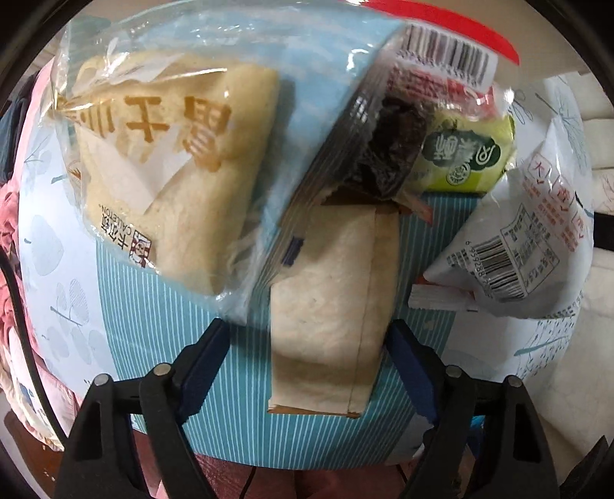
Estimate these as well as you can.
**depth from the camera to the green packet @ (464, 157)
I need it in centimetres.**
7.1

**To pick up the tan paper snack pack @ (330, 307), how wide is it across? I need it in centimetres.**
5.2

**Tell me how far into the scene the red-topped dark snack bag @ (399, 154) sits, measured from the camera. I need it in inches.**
2.7

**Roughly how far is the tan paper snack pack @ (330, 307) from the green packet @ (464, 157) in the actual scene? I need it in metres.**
0.083

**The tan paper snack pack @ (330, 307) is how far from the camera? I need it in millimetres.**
95

